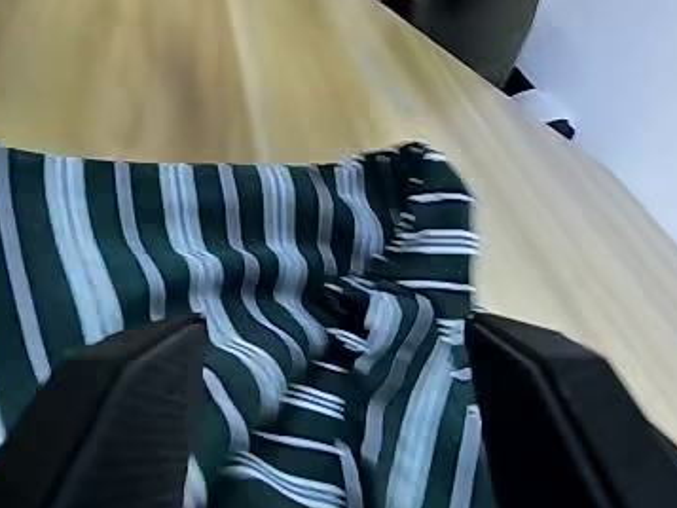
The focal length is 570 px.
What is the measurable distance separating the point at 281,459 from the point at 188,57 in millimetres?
253

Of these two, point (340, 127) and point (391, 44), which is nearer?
point (340, 127)

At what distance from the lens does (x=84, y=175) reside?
205 millimetres

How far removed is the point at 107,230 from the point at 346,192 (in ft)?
0.361

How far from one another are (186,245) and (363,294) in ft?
0.246

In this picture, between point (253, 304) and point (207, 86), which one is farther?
point (207, 86)

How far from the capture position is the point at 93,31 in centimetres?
29.4

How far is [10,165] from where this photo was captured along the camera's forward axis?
0.190 m

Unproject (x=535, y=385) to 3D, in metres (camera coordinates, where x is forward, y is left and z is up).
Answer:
(0.070, -0.024, -0.016)

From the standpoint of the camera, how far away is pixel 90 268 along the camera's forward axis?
18.0 cm

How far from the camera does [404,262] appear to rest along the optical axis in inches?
10.10

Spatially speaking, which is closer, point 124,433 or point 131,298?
point 124,433

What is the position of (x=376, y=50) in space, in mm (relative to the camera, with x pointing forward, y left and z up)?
(656, -43, 229)

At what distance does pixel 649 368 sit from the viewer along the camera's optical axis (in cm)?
44.7

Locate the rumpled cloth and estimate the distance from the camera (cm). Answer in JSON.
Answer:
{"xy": [243, 258], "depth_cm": 21.6}

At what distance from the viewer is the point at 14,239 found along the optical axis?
0.173m

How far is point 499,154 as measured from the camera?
2.139 feet

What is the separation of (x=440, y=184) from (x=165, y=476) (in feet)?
0.751
